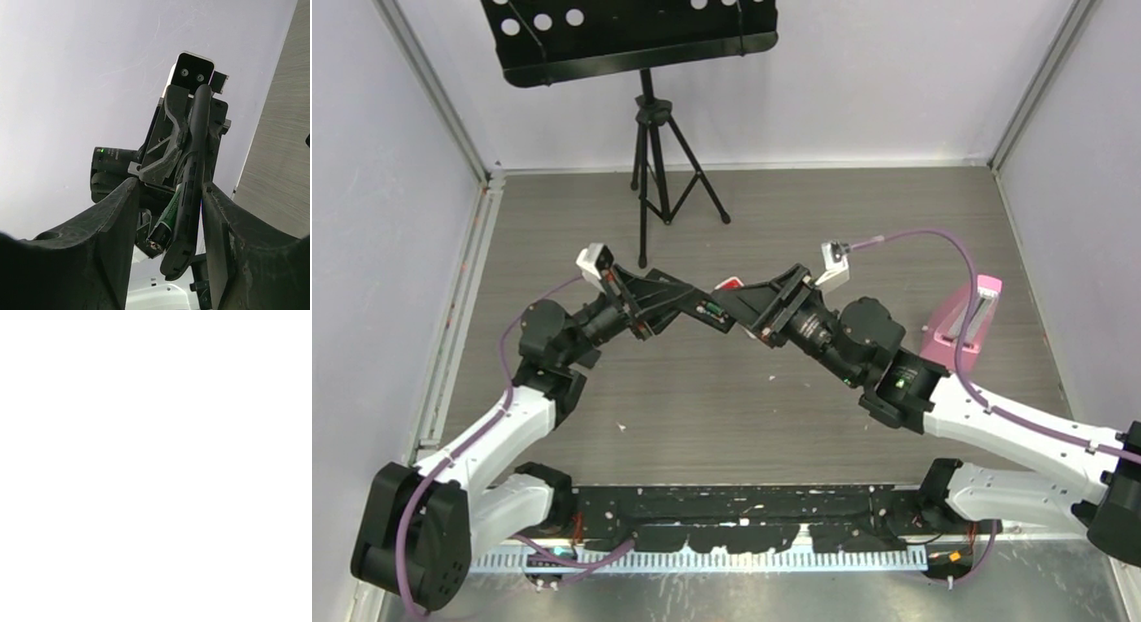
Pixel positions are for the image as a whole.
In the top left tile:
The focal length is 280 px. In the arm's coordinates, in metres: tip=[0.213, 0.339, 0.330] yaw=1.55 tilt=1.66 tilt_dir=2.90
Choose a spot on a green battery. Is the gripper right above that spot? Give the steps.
Green battery: at (174, 209)
Going straight down, the gripper lands at: (179, 190)
Gap right in the picture ≈ -0.003 m
Gap up in the picture ≈ -0.012 m
Picture right, in the arm's axes = (cos(yaw), sin(yaw)) = (cos(1.55), sin(1.55)) = (0.021, 1.000)
Picture up, in the arm's axes = (-sin(yaw), cos(yaw)) = (-1.000, 0.021)
Move = gap right * picture right + gap up * picture up = -0.003 * (0.021, 1.000) + (-0.012) * (-1.000, 0.021) = (0.012, -0.003) m
New position = tip + move = (0.213, 0.339) + (0.012, -0.003) = (0.225, 0.336) m
Distance to move = sqrt(0.012^2 + (-0.003)^2) = 0.012 m
Lined up (within 0.02 m)? 0.012 < 0.02, so yes
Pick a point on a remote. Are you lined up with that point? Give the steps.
Remote: at (195, 162)
Going straight down, the gripper lands at: (179, 190)
Gap right in the picture ≈ 0.009 m
Gap up in the picture ≈ 0.017 m
Picture right, in the arm's axes = (cos(yaw), sin(yaw)) = (cos(1.55), sin(1.55)) = (0.021, 1.000)
Picture up, in the arm's axes = (-sin(yaw), cos(yaw)) = (-1.000, 0.021)
Move = gap right * picture right + gap up * picture up = 0.009 * (0.021, 1.000) + 0.017 * (-1.000, 0.021) = (-0.017, 0.009) m
New position = tip + move = (0.213, 0.339) + (-0.017, 0.009) = (0.196, 0.348) m
Distance to move = sqrt((-0.017)^2 + 0.009^2) = 0.019 m
Lined up (within 0.02 m)? 0.019 < 0.02, so yes
